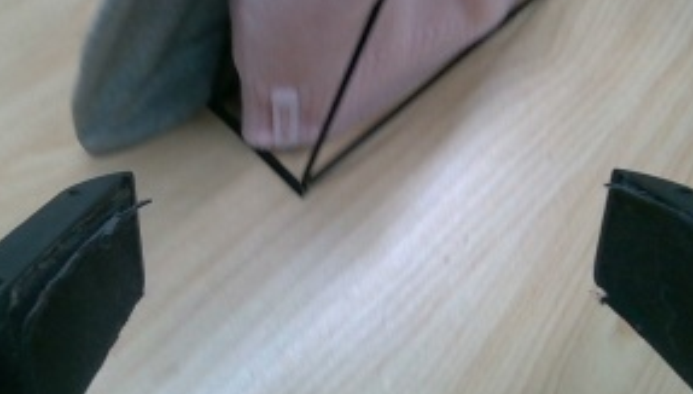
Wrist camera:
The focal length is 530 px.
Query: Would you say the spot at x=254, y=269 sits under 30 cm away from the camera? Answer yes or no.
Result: yes
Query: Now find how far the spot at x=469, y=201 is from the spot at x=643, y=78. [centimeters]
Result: 11.6 cm
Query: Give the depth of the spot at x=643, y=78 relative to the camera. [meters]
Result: 0.264 m
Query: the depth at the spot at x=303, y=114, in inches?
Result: 8.4 in
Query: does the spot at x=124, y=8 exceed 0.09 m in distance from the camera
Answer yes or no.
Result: yes
